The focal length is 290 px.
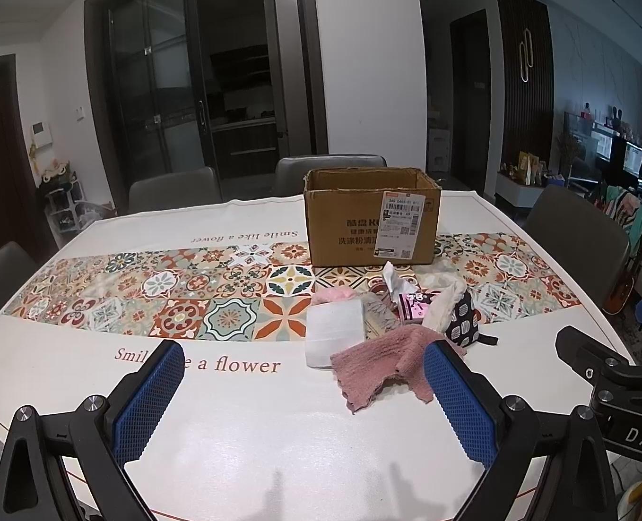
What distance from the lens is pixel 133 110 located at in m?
1.48

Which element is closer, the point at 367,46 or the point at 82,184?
the point at 367,46

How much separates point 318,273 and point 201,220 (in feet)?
1.47

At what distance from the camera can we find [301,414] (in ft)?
0.98

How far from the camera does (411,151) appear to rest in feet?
5.20

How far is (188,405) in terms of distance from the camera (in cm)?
30.5

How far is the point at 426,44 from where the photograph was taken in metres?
2.92

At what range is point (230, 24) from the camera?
8.529ft

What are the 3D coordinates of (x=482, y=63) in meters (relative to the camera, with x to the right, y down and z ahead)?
(1.727, -2.037, 2.163)

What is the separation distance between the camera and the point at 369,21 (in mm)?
1168

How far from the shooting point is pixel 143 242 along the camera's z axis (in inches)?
27.48

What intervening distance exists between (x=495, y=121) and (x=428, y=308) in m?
2.82

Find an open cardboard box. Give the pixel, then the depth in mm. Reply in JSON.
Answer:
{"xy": [371, 217], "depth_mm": 485}

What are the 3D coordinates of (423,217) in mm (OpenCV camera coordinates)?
(178, -75, 479)

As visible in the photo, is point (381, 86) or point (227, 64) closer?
point (381, 86)

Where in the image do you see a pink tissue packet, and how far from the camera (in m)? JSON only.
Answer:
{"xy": [416, 307], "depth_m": 0.399}

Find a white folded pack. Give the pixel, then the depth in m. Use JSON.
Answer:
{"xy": [335, 333], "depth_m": 0.354}

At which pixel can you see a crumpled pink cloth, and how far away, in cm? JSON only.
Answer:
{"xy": [382, 358], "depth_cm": 33.5}

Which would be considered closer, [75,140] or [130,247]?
[130,247]

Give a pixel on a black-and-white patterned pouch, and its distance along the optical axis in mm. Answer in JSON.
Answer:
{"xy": [463, 324], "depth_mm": 347}

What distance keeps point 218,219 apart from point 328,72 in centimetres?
112.3

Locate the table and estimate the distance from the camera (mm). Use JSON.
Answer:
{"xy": [237, 434], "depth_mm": 275}

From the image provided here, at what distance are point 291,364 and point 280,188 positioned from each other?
0.67 m
